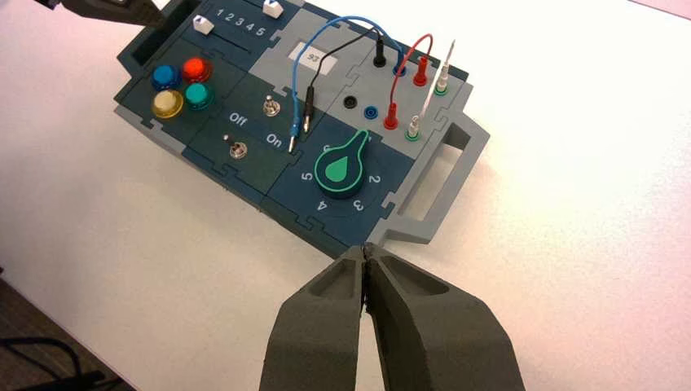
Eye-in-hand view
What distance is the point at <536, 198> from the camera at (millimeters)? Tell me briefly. 373 mm, roughly.
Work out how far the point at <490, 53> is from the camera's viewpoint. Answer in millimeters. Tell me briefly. Close to 434 mm.
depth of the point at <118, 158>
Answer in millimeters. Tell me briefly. Somewhere near 442 mm.
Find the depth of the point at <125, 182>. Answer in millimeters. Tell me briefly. Depth: 430 mm.
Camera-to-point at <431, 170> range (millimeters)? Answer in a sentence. That's 370 mm.
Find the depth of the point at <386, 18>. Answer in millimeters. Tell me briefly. Looks like 467 mm.
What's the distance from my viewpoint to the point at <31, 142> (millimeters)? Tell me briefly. 460 mm from the camera.
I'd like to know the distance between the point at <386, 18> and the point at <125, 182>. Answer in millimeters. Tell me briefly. About 401 mm, straight-line.
